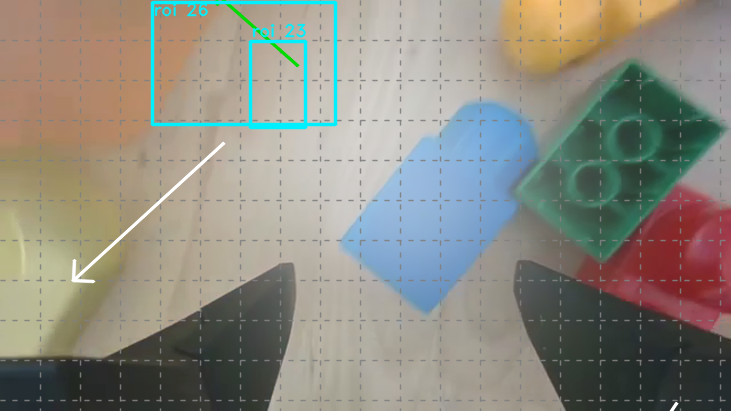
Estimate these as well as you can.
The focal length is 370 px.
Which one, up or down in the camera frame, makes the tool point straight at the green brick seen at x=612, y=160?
Up
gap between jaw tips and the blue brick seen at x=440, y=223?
~0.7 inches
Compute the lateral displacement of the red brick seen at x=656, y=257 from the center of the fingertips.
Right by 2.6 inches
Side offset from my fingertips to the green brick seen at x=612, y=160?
Right by 2.3 inches
